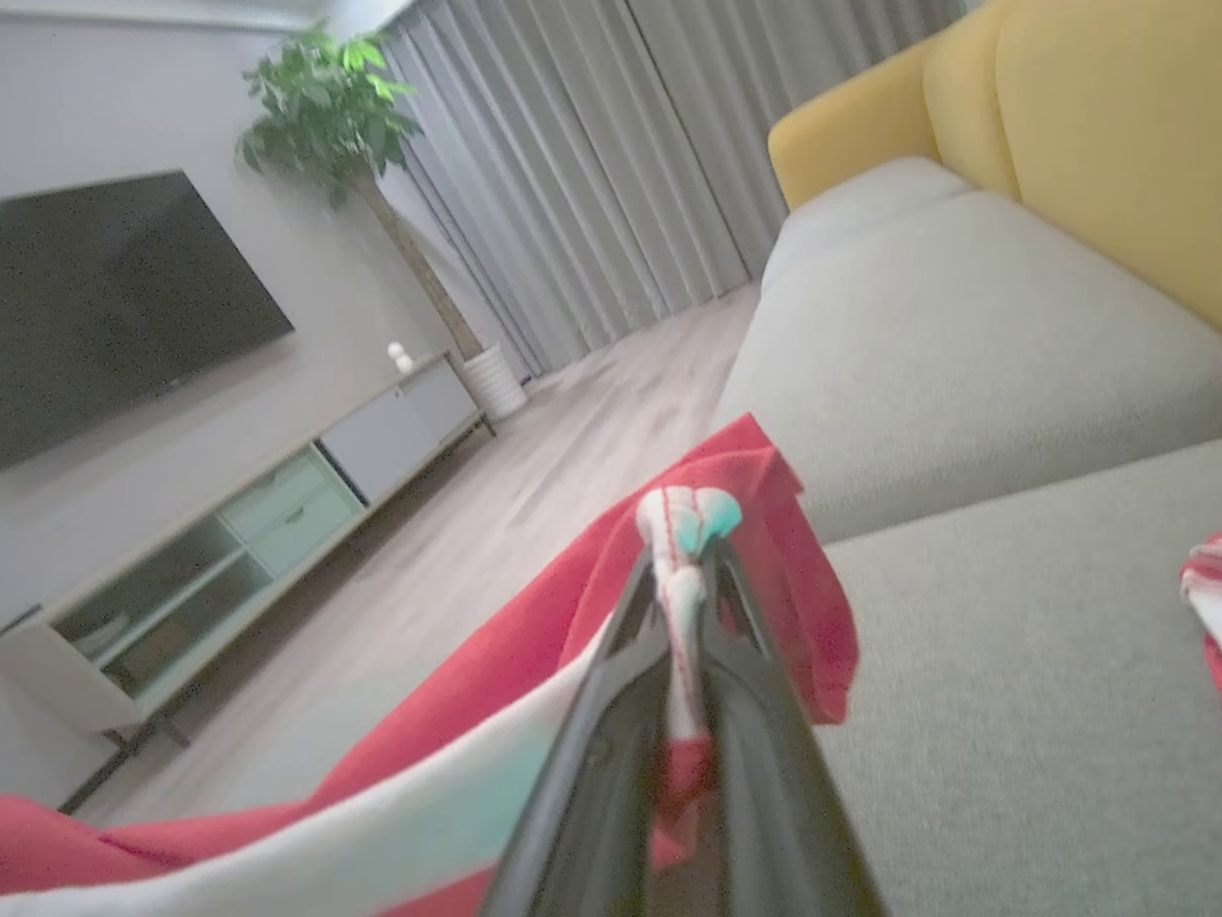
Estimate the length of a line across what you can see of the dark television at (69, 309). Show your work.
Actual size ≈ 72.6 cm
Endpoints: (16, 198), (120, 414)
Apparent size = √((120 − 16)² + (414 − 198)²) = 240 px
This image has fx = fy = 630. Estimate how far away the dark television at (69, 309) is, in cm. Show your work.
Depth = focal length × actual size ÷ apparent size = 630 × 72.6 ÷ 240 = 190.6 cm
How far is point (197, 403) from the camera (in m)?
2.211
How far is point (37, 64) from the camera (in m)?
1.974
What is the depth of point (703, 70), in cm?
305.2
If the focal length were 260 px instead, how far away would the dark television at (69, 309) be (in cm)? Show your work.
Depth = focal length × actual size ÷ apparent size = 260 × 72.6 ÷ 240 = 78.7 cm
